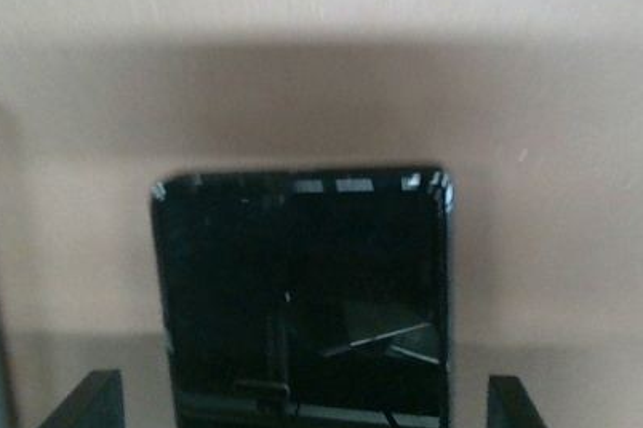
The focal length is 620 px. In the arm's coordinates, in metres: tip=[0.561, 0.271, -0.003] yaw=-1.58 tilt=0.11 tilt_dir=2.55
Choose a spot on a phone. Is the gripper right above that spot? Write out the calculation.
Phone: at (304, 337)
Where the gripper would land: (312, 388)
Offset right in the picture ~ 0.000 m
Offset up in the picture ~ 0.021 m
Picture right, in the arm's axes = (cos(yaw), sin(yaw)) = (cos(-1.58), sin(-1.58)) = (-0.009, -1.000)
Picture up, in the arm's axes = (-sin(yaw), cos(yaw)) = (1.000, -0.009)
Move = offset right * picture right + offset up * picture up = 0.000 * (-0.009, -1.000) + 0.021 * (1.000, -0.009) = (0.021, 0.000) m
Goal = tip + move = (0.561, 0.271) + (0.021, 0.000) = (0.582, 0.271) m
Distance to move = sqrt(0.021**2 + 0.000**2) = 0.021 m
Lined up (within 0.02 m)? 0.021 >= 0.02, so no
